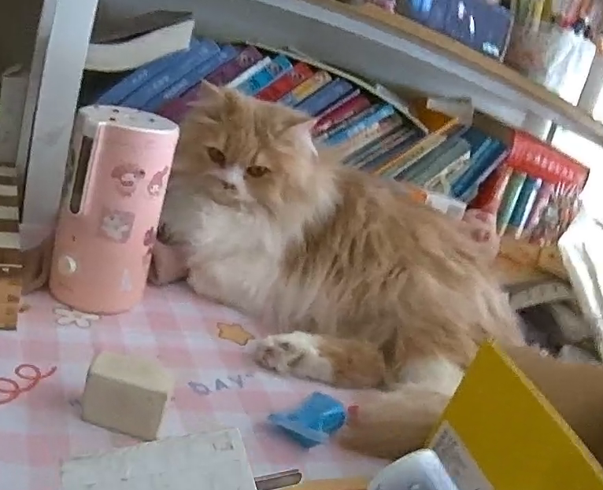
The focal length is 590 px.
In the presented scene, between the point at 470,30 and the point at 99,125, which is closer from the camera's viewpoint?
the point at 99,125

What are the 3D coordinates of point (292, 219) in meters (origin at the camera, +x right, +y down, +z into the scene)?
(-0.008, -0.024, 0.566)

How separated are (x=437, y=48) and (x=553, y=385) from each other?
0.45 m

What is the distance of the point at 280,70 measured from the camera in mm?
719

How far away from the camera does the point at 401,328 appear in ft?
1.68

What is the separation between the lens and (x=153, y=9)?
0.79 m

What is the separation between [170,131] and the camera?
44.4 cm

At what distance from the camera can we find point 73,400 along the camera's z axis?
35.9 centimetres

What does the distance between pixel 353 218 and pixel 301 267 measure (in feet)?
0.24

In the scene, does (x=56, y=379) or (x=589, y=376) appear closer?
(x=56, y=379)

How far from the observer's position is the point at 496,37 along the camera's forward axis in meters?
0.73

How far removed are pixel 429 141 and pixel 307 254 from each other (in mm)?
358

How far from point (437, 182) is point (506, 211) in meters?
0.23

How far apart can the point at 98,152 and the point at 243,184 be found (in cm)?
16.8

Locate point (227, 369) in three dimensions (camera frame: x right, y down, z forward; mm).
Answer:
(-58, 99, 459)

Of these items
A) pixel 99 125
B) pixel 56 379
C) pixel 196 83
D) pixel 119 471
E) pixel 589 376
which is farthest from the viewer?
pixel 196 83

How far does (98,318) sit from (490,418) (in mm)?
314

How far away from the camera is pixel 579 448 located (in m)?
0.30

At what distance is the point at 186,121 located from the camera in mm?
564

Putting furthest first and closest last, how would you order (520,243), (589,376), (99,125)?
(520,243), (589,376), (99,125)

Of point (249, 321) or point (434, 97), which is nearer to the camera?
point (249, 321)

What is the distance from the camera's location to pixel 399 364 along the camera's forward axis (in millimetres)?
507

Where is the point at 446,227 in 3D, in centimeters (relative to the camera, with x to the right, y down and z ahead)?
(15.3, -2.2, 60.9)
